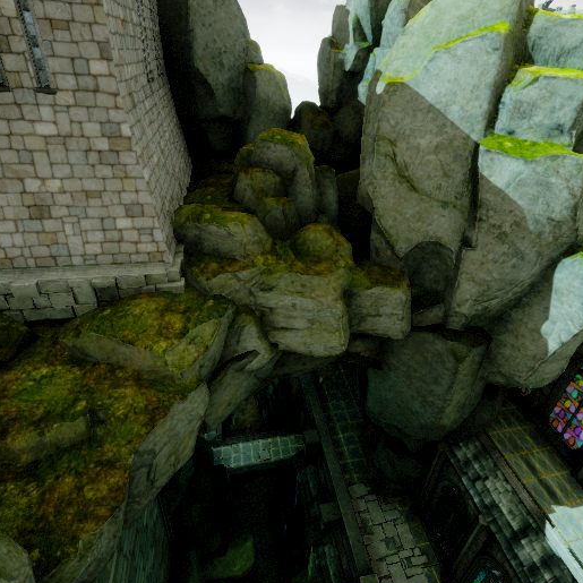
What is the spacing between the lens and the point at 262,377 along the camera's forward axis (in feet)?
42.3

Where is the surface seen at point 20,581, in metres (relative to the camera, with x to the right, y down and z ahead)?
(-3.70, 3.95, 5.38)

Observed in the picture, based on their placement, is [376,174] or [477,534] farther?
[477,534]

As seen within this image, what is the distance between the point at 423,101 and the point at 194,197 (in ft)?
31.1

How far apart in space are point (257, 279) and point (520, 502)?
1350 cm

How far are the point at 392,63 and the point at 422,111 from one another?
229 cm

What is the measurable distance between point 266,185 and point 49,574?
1172 centimetres

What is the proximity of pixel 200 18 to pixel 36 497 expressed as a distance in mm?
18006

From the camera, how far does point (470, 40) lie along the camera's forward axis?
9630mm

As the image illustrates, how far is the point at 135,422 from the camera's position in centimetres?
831

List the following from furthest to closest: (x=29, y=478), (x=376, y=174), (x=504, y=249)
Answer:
(x=376, y=174) > (x=504, y=249) > (x=29, y=478)

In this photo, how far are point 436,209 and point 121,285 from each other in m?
9.98

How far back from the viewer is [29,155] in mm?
9284

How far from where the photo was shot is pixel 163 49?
1724cm

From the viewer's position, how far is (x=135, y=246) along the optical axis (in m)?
10.7

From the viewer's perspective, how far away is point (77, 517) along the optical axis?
6.75 m

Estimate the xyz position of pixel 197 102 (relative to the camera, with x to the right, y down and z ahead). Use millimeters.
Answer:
(-4763, -9671, 18044)

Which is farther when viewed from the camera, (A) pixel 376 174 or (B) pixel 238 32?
(B) pixel 238 32

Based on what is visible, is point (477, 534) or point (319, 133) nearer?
point (477, 534)

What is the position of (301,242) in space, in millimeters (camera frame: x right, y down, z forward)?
(391, -1824, 13170)

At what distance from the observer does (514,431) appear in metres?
16.4

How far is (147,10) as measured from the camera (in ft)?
44.7

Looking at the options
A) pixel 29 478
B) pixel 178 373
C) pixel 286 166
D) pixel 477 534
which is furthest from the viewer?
pixel 477 534
